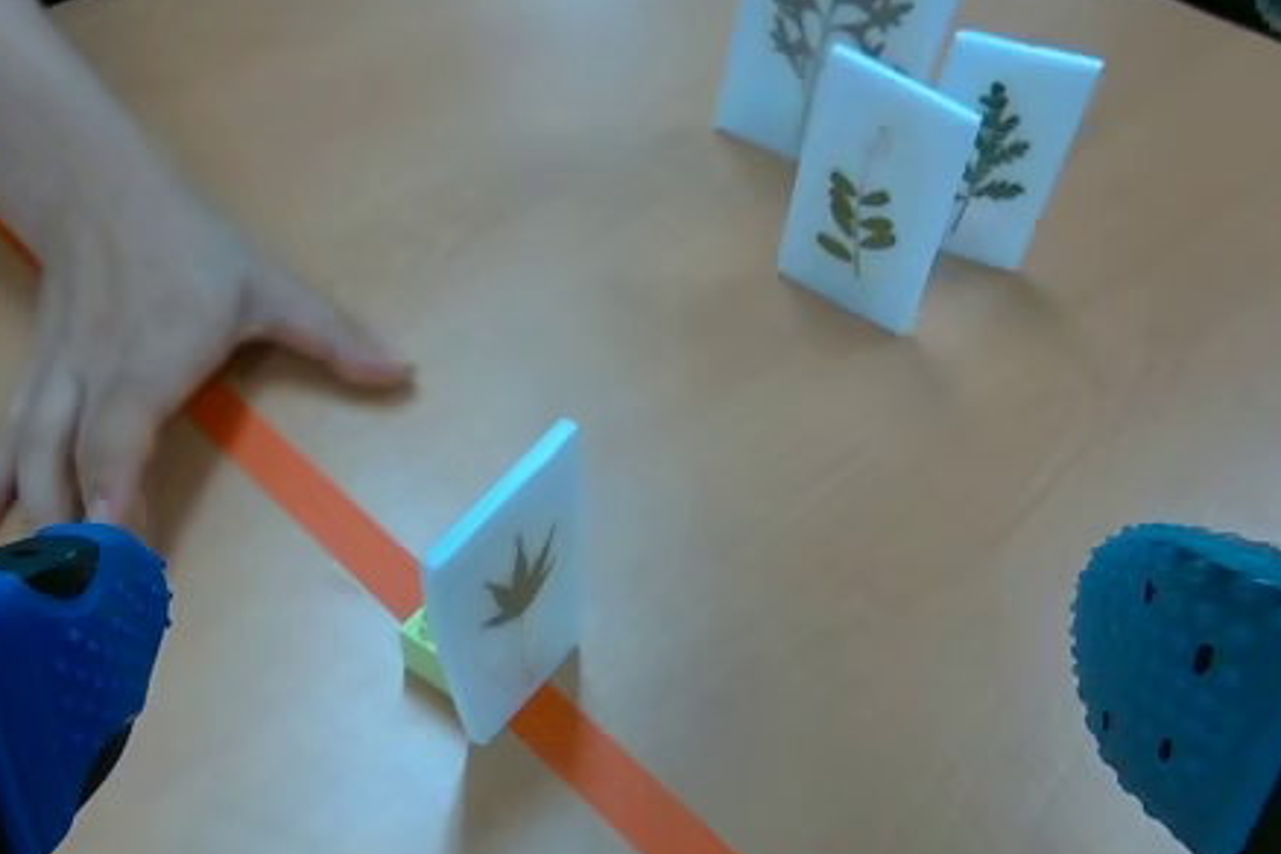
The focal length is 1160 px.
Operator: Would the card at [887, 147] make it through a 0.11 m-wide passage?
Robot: yes
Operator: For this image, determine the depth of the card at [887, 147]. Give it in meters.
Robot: about 0.418 m
